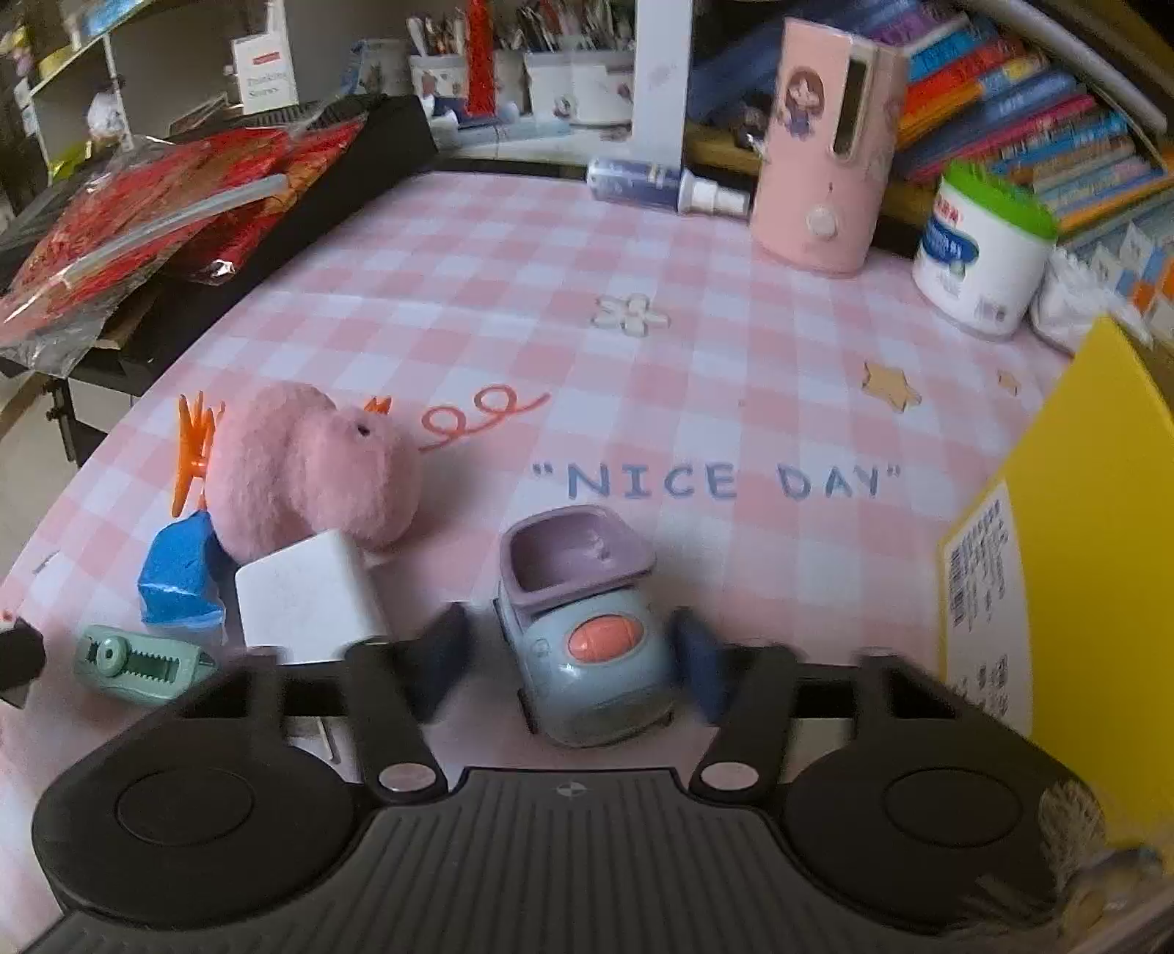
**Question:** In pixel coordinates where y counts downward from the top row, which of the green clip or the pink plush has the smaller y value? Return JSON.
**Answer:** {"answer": "the pink plush"}

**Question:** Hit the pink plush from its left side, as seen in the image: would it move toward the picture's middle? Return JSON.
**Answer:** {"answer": "yes"}

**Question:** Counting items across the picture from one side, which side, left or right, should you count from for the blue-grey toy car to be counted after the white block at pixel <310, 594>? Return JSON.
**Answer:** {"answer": "left"}

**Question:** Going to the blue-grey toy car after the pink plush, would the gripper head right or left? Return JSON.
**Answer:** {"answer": "right"}

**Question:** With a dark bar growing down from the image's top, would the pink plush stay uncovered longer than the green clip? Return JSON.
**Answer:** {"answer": "no"}

